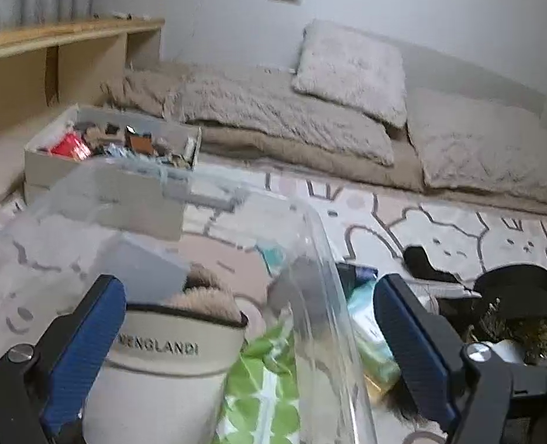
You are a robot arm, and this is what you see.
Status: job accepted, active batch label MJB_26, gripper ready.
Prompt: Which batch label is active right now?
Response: MJB_26

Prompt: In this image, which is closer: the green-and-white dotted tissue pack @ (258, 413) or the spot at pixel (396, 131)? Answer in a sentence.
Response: Looking at the green-and-white dotted tissue pack @ (258, 413) and the spot at pixel (396, 131), the camera sits closer to the green-and-white dotted tissue pack @ (258, 413).

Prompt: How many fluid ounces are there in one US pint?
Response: 16 fluid ounces

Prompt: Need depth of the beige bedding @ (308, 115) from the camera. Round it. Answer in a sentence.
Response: Relative to the camera, the beige bedding @ (308, 115) sits at a depth of 99 centimetres.

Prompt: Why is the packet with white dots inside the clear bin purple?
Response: It isn't purple; it's green.

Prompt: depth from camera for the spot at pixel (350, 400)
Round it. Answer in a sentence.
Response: Measured from the camera, the spot at pixel (350, 400) is 19 centimetres away.

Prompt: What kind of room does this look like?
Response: A bedroom

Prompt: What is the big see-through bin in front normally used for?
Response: Storing or holding things

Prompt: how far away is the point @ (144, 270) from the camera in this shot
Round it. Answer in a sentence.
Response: From the lens, the point @ (144, 270) is about 35 centimetres away.

